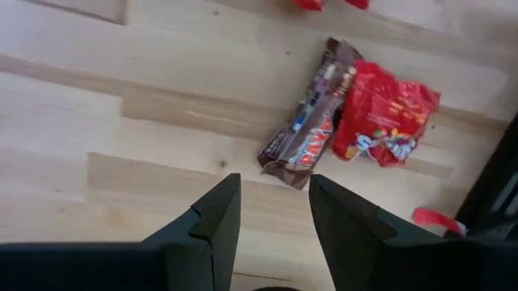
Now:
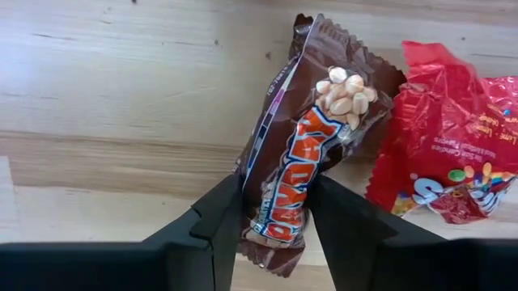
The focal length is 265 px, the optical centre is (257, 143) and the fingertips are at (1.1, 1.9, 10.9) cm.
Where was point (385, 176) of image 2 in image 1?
[343, 133]
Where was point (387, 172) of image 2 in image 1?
[344, 131]
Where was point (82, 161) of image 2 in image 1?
[164, 105]
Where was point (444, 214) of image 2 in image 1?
[378, 160]
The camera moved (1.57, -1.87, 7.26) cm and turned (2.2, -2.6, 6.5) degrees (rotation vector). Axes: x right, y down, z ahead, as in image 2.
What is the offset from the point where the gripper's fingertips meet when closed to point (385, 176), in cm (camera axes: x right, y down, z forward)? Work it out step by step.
Same point in image 1: (343, 133)
Lens distortion: small
Without the rotation = (343, 133) rotated by (-2.2, 2.6, -6.5) degrees = (355, 133)
Shift in y = 133 − 176 = -43 px
Pixels from centre = 133 − 143 = -10 px
Depth = (focal length × move down − pixels from centre × move ahead) ÷ shift = (265 × (-1.87) − (-10) × 7.26) ÷ (-43) = (-495.55 − (-72.6)) ÷ (-43) = -422.95 ÷ (-43) = 9.8 cm
Right of the camera = (x − centre x) × depth ÷ focal length = (385 − 257) × 9.8 ÷ 265 = 4.7 cm
Down from the camera = (y − centre y) × depth ÷ focal length = (176 − 143) × 9.8 ÷ 265 = 1.2 cm
From the fingertips = (right, down, depth) − fingertips = (4.7, 1.2, 9.8) − (1.1, 1.9, 10.9) = (3.6, -0.7, -1.1) cm
Between the fingers? maybe
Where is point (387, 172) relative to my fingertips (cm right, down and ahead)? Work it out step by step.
Same point in image 1: (344, 131)
Lens distortion: small
Without the rotation = (344, 131) rotated by (-2.2, 2.6, -6.5) degrees = (356, 130)
Shift in y = 130 − 172 = -42 px
Pixels from centre = 130 − 143 = -13 px
Depth = (focal length × move down − pixels from centre × move ahead) ÷ shift = (265 × (-1.87) − (-13) × 7.26) ÷ (-42) = (-495.55 − (-94.38)) ÷ (-42) = -401.17 ÷ (-42) = 9.6 cm
Right of the camera = (x − centre x) × depth ÷ focal length = (387 − 257) × 9.6 ÷ 265 = 4.7 cm
Down from the camera = (y − centre y) × depth ÷ focal length = (172 − 143) × 9.6 ÷ 265 = 1.1 cm
From the fingertips = (right, down, depth) − fingertips = (4.7, 1.1, 9.6) − (1.1, 1.9, 10.9) = (3.6, -0.8, -1.3) cm
Between the fingers? maybe
